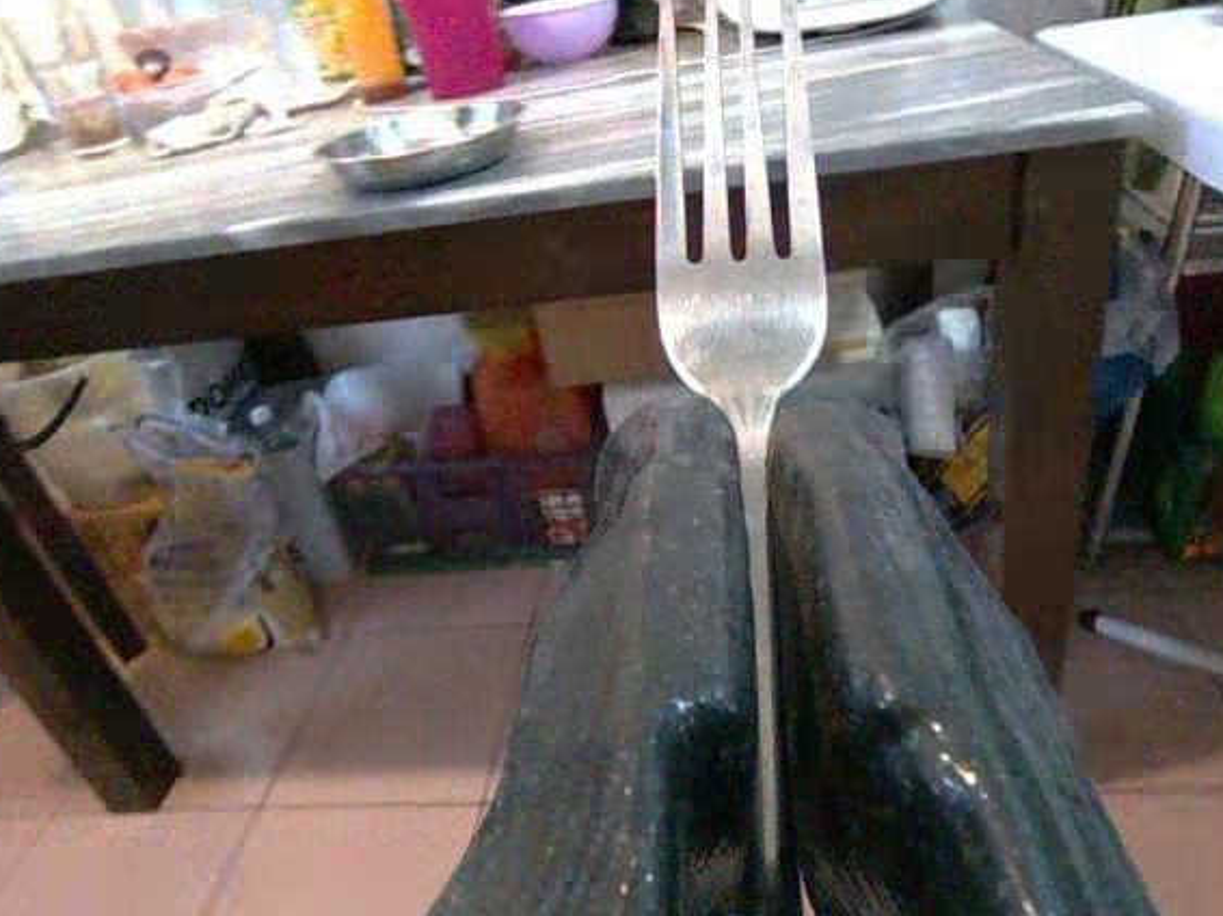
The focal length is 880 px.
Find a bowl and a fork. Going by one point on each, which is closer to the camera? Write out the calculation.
Bowl: at (565, 29), depth ≈ 96.0 cm
Fork: at (742, 322), depth ≈ 11.5 cm
Compare the depths: 11.5 < 96.0
Closer to the camera: fork
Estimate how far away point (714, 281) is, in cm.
12.0
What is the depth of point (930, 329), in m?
1.094
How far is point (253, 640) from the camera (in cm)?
121.7
